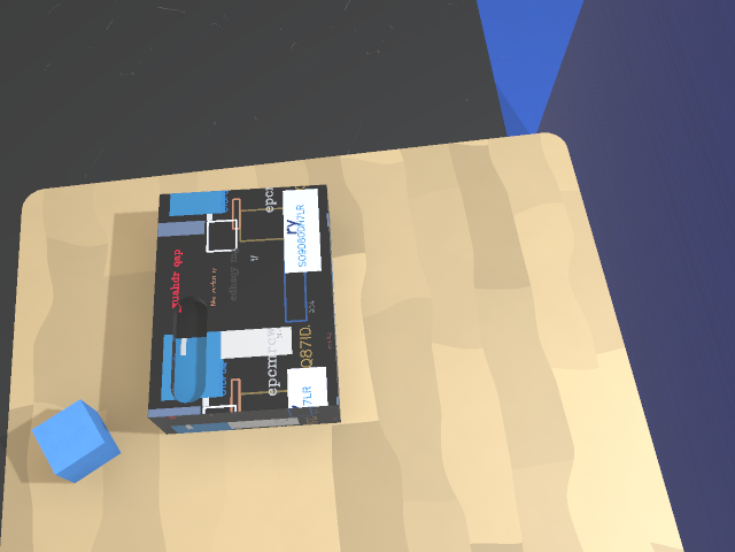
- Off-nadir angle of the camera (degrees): 24
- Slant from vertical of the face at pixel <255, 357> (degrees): 90
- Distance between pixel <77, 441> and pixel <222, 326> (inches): 4.6
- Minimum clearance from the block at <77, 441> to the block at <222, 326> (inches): 1.3
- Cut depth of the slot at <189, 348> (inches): 0.4
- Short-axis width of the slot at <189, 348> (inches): 0.9
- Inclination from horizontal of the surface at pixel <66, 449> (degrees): 0
